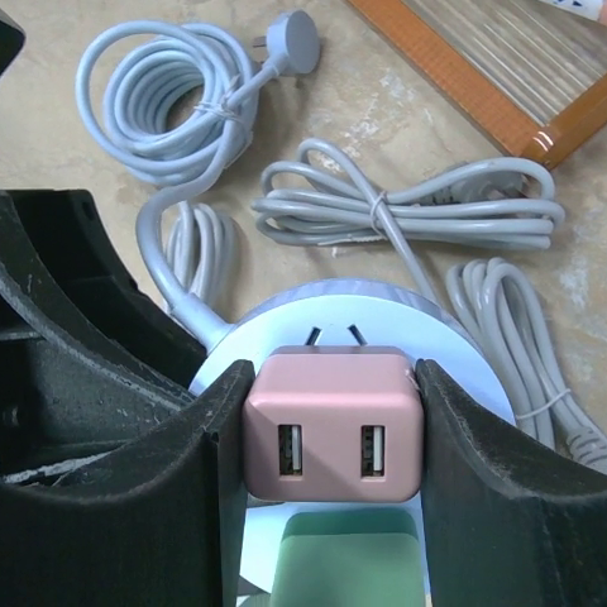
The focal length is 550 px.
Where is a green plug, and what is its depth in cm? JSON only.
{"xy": [352, 557], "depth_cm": 14.1}
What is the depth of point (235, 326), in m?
0.166
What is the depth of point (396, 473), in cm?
11.9
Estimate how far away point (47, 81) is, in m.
0.430
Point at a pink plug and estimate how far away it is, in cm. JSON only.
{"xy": [333, 424], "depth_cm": 11.7}
